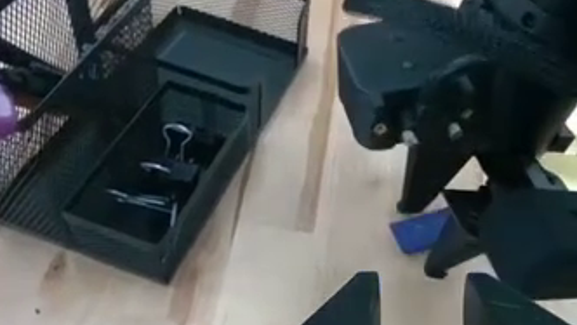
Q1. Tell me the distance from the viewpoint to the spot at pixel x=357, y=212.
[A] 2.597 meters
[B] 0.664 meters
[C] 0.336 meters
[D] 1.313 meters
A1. [C]

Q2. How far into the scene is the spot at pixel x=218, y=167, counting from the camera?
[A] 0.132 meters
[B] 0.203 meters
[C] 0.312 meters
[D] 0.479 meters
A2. [C]

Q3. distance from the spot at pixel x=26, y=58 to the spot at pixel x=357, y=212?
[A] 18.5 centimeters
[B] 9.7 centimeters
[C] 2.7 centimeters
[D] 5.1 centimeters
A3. [A]

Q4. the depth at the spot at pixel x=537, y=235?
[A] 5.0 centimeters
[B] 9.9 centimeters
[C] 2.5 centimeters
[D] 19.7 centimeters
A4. [D]

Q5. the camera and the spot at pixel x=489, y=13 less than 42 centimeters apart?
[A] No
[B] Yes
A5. [B]

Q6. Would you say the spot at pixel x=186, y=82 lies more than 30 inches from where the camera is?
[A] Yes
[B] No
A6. [B]

